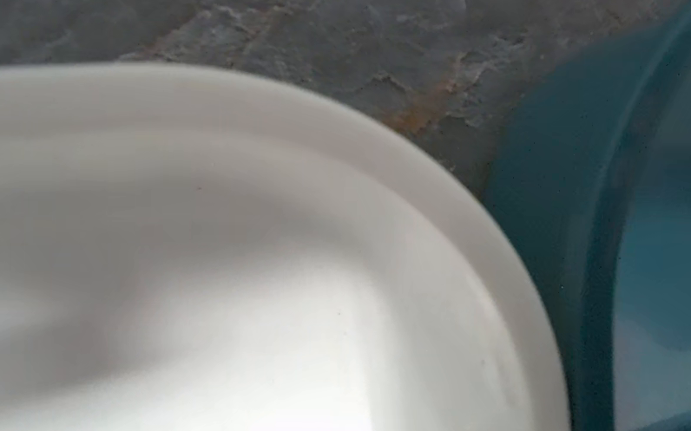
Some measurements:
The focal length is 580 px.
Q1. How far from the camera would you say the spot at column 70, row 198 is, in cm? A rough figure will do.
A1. 12 cm.

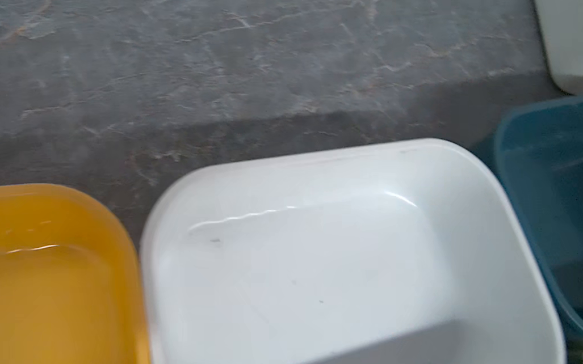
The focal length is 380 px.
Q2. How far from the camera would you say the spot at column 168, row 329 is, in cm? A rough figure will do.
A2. 23 cm.

